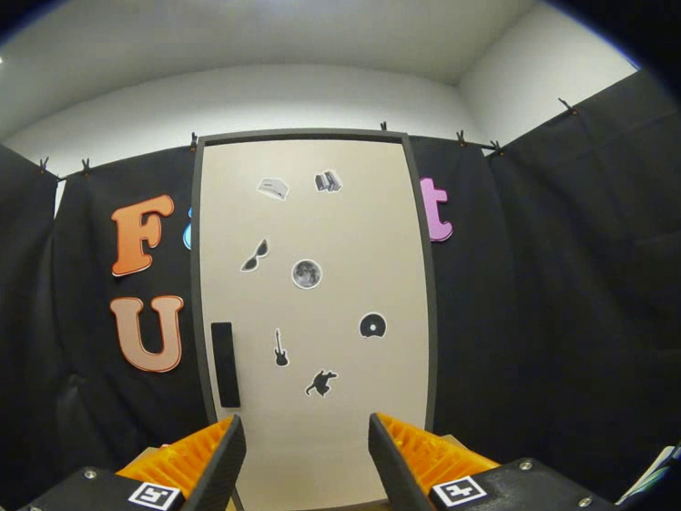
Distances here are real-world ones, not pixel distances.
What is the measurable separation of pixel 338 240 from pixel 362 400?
24.4cm

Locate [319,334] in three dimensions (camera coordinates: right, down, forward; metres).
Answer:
(-0.026, 0.112, 0.357)

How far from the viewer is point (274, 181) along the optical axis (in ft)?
1.264

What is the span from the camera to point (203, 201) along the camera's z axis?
1.199 feet

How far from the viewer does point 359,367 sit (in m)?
0.357

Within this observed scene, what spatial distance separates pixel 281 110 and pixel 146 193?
2.633 feet

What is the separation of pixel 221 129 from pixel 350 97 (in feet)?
2.375

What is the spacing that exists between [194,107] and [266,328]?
1.478m

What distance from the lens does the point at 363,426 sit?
34.1 centimetres

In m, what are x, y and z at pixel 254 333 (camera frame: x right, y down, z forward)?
(-0.105, 0.109, 0.344)

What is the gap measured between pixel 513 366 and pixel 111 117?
8.058 ft

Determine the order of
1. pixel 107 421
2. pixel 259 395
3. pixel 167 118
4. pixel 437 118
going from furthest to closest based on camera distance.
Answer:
pixel 437 118, pixel 167 118, pixel 107 421, pixel 259 395

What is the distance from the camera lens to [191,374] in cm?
82.7

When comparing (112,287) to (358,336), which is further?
(112,287)

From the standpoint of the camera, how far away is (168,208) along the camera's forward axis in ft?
3.162

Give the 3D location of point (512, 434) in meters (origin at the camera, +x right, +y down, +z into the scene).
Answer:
(0.776, 0.820, 0.895)

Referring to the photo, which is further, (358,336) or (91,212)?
(91,212)

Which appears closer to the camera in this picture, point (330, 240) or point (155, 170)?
point (330, 240)

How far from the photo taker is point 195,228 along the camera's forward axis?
14.08 inches

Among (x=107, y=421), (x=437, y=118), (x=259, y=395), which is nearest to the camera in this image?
(x=259, y=395)

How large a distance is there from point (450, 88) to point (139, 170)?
6.434ft

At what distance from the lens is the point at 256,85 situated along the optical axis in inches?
53.03

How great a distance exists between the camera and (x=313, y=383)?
13.51 inches
